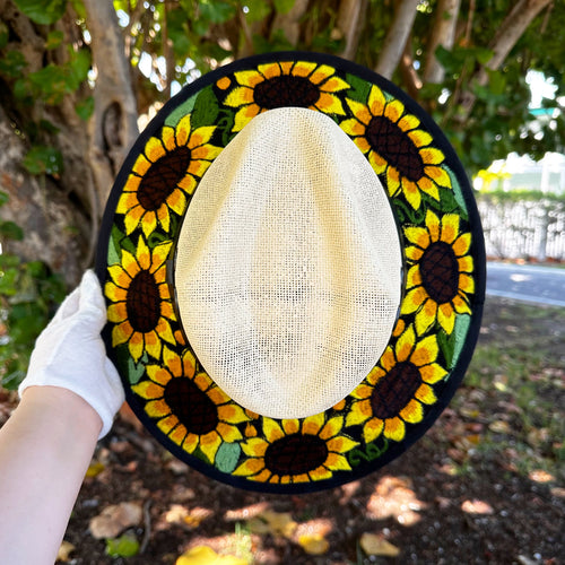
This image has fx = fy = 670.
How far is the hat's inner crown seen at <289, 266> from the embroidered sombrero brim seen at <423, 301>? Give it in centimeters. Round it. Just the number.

14

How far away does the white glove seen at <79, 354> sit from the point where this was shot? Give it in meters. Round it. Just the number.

0.55

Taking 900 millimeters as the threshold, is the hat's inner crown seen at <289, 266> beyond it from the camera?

no

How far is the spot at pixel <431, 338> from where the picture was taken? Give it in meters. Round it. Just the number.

0.58

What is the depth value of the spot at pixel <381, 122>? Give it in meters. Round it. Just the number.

0.57

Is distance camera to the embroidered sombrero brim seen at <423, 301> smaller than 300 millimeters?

no

